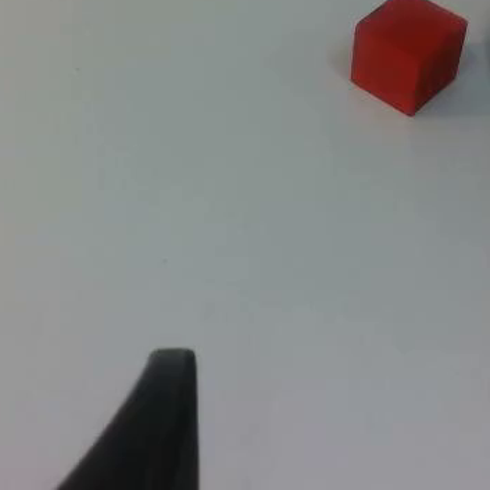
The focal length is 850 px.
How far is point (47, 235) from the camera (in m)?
0.495
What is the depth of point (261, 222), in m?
0.494
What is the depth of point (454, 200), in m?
0.497
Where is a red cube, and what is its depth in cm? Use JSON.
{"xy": [408, 52], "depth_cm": 50.8}
